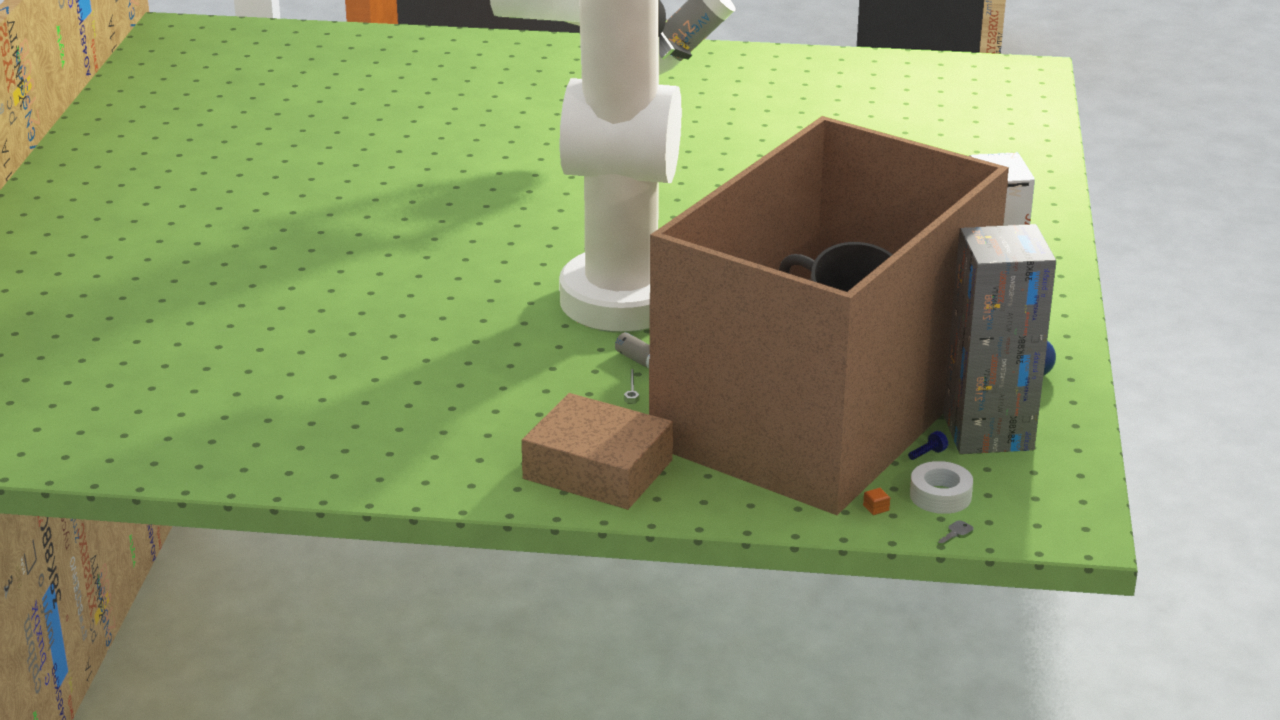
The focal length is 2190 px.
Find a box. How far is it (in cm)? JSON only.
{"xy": [597, 450], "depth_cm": 193.8}
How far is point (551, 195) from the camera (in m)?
2.46
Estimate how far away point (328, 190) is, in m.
2.47
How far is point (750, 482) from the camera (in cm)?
197.2
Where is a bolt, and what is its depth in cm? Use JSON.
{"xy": [933, 444], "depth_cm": 200.6}
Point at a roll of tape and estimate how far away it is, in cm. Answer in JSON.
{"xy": [940, 496], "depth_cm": 192.4}
